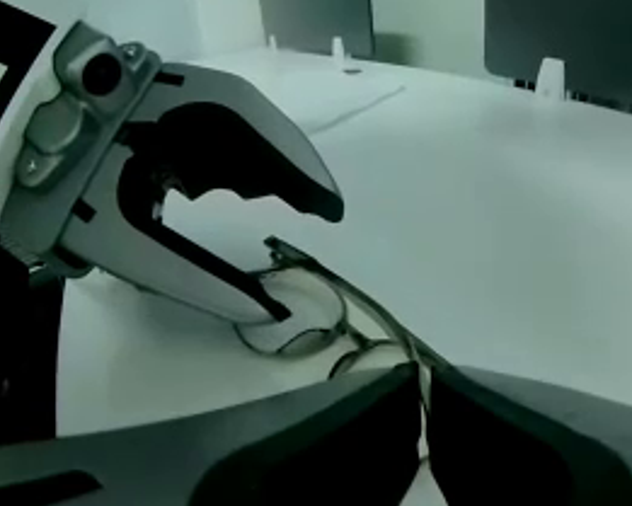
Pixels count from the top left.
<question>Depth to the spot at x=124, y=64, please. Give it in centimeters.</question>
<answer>About 15.1 centimeters.</answer>
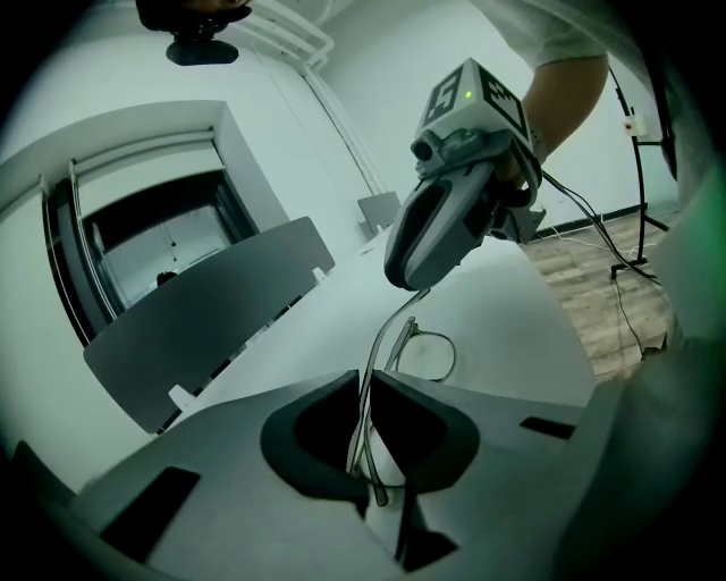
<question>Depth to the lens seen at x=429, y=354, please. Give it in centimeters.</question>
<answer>About 15.8 centimeters.</answer>
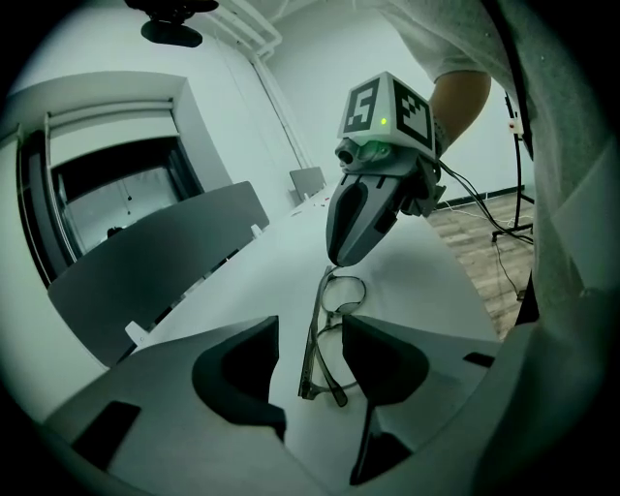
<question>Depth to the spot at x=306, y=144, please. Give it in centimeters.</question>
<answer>About 158.0 centimeters.</answer>
